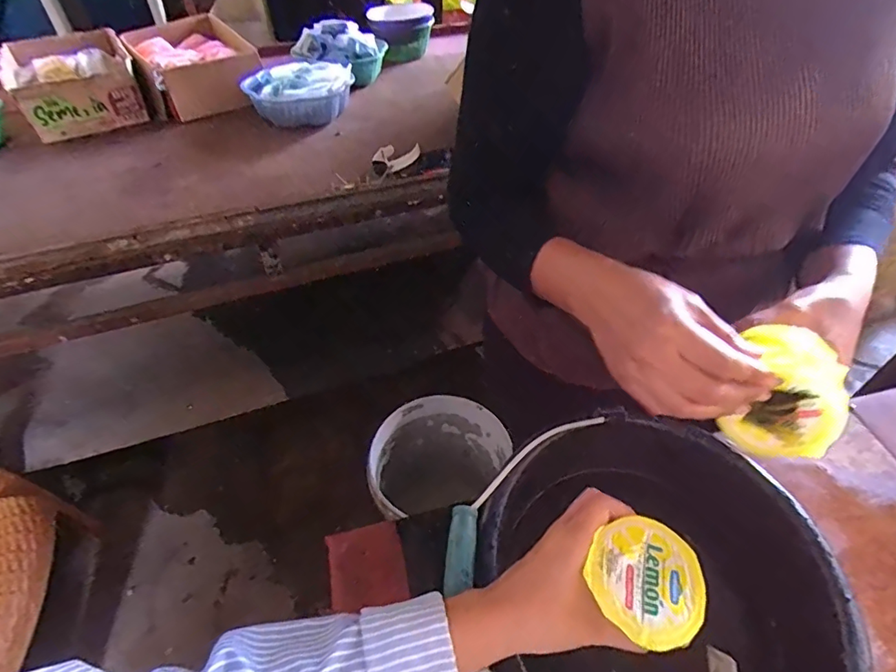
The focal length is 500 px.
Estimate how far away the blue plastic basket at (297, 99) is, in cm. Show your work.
Opposite edges: (239, 86), (354, 80)
Physical size ≈ 29.6 cm
Size in the image = √((354 - 239)² + (86 - 80)²) = 115 px
Distance from the camera = focal length · physical size / size in the image = 500 · 29.6 / 115 = 128.7 cm
